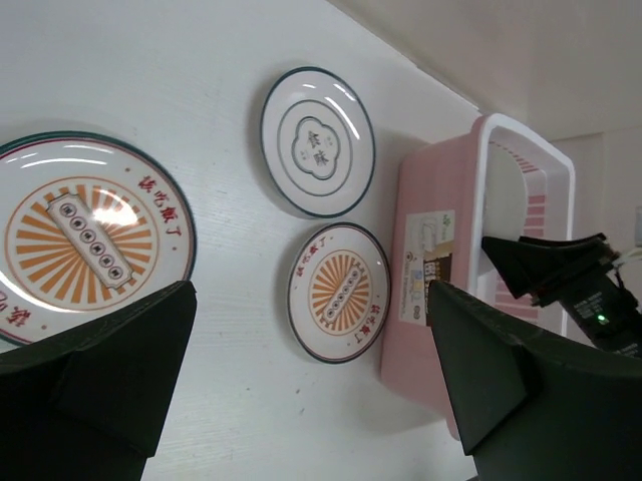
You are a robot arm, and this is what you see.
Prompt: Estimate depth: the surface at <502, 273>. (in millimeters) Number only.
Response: 443

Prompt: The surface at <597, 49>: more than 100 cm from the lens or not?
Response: no

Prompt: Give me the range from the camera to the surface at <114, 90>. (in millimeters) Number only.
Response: 340

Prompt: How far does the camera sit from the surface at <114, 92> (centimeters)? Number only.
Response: 34.0

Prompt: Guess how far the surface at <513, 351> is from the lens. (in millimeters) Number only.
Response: 82

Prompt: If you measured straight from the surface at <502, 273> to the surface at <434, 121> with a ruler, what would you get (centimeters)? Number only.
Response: 31.5

